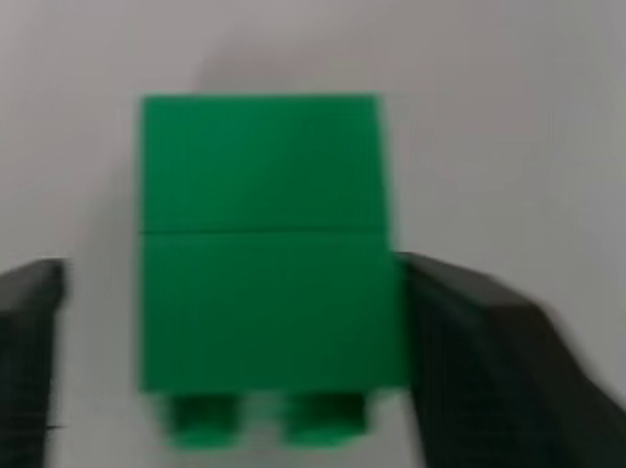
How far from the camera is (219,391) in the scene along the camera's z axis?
0.090 metres

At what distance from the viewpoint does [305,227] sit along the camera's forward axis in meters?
0.096

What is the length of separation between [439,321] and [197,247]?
29mm

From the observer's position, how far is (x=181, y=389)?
0.295 feet

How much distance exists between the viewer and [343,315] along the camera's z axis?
0.309ft

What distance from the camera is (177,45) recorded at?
138mm

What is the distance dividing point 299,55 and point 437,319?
2.67 inches

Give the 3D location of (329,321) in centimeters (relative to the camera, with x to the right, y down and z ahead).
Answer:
(0.2, 1.0, 9.4)

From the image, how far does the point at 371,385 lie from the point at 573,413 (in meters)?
0.026

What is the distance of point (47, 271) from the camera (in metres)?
0.094

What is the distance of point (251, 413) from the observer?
0.107 m

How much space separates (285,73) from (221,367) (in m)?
0.064

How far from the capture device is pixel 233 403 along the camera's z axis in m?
0.098

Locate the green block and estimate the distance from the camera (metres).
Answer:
[267, 239], 0.095 metres

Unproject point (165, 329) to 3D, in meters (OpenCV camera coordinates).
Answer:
(-0.017, 0.011, 0.091)
